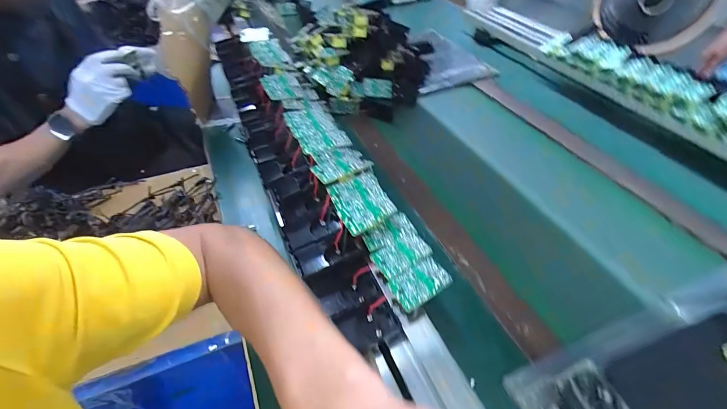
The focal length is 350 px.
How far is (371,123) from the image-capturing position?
75.9cm

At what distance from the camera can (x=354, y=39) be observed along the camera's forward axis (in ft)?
2.505

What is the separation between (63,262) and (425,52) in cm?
92.9

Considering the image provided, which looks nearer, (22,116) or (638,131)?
(22,116)

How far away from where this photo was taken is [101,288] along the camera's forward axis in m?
0.244

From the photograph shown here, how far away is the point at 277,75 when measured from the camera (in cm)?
67.2

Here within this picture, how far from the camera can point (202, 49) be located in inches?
30.54

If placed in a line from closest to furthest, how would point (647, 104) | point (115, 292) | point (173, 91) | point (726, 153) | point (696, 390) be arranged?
point (115, 292) < point (696, 390) < point (726, 153) < point (647, 104) < point (173, 91)

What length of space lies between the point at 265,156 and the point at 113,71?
436mm

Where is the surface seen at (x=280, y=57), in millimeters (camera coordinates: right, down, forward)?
(-179, -317, 757)

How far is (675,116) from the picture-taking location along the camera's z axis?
25.08 inches

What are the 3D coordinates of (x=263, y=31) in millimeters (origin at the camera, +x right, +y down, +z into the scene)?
(-240, -415, 840)

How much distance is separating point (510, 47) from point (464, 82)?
278mm

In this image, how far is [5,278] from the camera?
0.684 ft

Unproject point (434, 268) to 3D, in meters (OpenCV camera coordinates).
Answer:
(0.078, 0.070, 0.383)

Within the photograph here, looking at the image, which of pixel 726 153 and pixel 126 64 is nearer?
pixel 726 153

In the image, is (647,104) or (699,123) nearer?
(699,123)

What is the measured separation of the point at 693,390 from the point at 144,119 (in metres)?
1.173

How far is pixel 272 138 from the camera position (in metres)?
0.574

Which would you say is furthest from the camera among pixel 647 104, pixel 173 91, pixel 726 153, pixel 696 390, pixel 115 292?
pixel 173 91

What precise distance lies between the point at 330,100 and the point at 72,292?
61.1 centimetres

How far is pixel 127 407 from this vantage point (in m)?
0.450

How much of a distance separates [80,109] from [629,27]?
1.273m
